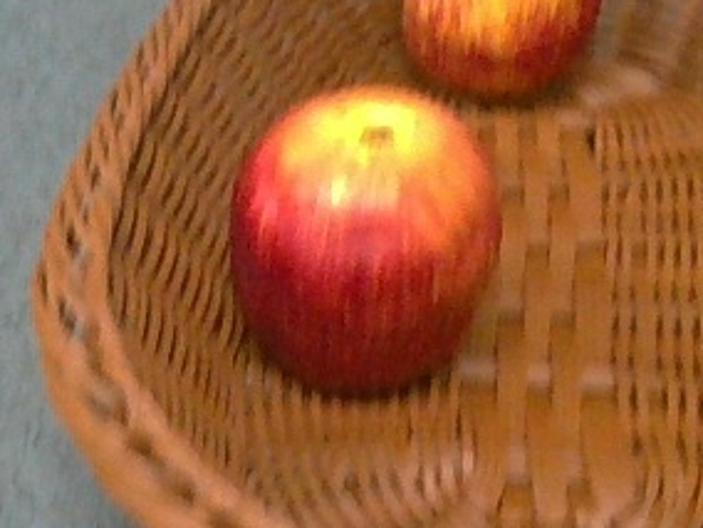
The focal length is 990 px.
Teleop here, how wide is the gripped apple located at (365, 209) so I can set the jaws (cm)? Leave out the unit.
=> 6.5
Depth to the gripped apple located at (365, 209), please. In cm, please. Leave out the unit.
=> 22.6
